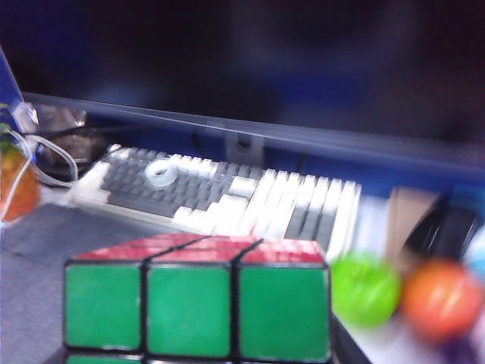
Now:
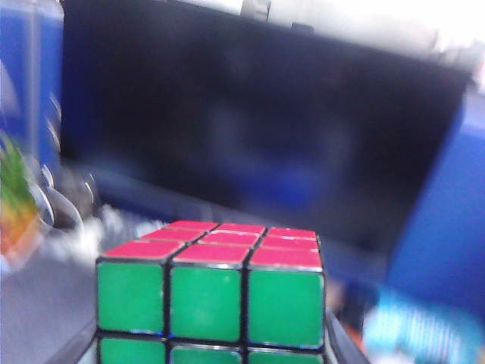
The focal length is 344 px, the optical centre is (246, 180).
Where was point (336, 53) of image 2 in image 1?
out of view
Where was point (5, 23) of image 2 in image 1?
out of view
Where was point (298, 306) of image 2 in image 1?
moved
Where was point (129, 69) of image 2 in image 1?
out of view
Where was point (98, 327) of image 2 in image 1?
on the gripper
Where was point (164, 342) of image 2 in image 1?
moved
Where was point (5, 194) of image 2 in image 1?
out of view
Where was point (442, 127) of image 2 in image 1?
out of view
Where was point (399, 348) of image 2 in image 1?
out of view
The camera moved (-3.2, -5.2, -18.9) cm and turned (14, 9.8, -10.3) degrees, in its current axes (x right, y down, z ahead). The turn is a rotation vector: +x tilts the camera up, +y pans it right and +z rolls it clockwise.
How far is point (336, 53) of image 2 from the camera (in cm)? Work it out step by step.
Match in image 1: out of view, so can't triangulate
Depth by eye ≈ 45.9 cm
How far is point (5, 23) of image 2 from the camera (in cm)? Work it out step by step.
Match in image 1: out of view, so can't triangulate
Depth by eye ≈ 66.2 cm
